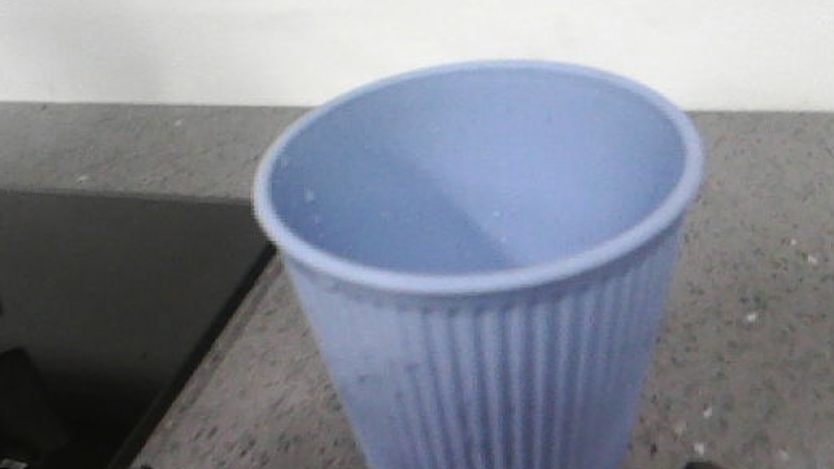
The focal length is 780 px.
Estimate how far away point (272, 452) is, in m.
0.238
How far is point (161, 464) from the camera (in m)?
0.239
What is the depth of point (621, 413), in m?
0.152
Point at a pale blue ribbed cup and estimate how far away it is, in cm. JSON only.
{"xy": [471, 220], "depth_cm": 18.5}
